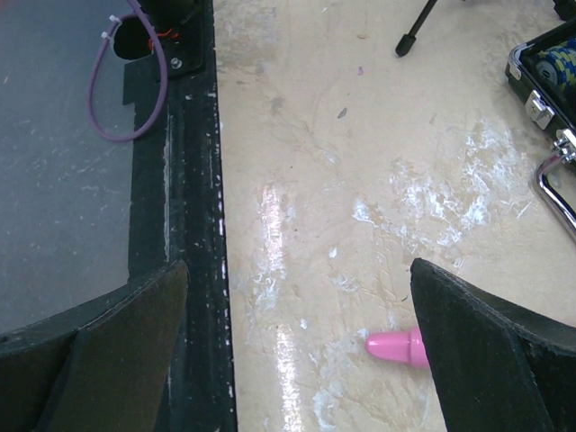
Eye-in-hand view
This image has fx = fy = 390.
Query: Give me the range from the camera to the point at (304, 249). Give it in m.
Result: 0.38 m from the camera.
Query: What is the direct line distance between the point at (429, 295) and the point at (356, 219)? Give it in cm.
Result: approx 25 cm
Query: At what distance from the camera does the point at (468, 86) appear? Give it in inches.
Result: Approximately 15 in.
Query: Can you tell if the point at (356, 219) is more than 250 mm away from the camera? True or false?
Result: True.
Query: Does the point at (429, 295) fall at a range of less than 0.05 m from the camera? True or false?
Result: False.
